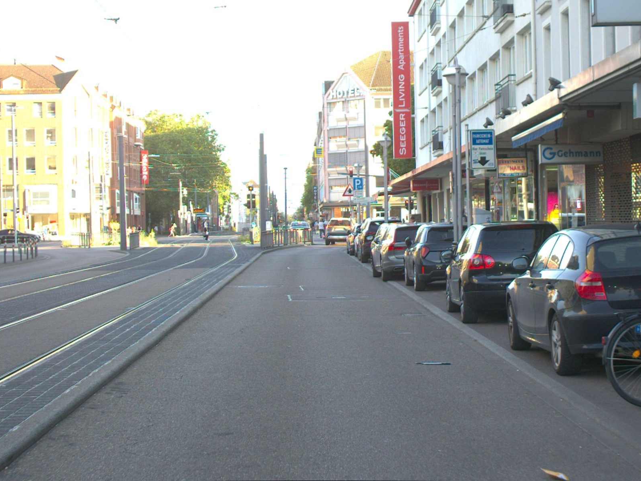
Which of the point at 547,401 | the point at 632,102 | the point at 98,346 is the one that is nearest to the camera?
the point at 547,401

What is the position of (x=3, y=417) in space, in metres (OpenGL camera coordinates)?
(-2.41, -1.34, -10.46)

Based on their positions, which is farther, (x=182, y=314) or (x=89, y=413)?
(x=182, y=314)

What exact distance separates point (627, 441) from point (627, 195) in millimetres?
18205

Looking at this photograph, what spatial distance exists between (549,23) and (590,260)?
82.1 ft

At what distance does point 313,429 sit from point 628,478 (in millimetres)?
2649

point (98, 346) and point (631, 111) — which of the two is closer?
point (98, 346)

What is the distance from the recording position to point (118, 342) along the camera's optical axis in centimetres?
1711

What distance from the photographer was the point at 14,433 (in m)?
9.43

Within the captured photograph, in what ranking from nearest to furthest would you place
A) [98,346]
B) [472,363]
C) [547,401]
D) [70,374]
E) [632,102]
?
[547,401]
[70,374]
[472,363]
[98,346]
[632,102]

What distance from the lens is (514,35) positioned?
141 feet

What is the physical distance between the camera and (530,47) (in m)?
40.3

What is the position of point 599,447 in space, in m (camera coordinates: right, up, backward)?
(1.93, -1.42, -9.49)

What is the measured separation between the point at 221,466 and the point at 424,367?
20.2 feet

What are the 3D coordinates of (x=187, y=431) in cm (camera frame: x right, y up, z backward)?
(-98, -139, -1006)

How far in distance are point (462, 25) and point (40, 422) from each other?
49.6 m

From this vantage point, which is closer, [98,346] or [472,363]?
[472,363]

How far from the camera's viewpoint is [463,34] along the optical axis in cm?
5822

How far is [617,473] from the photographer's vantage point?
333 inches

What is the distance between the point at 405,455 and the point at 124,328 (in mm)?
10457

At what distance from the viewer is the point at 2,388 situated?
1249 cm

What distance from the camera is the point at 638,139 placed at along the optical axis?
86.2 ft

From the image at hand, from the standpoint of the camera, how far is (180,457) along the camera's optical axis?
9.00m
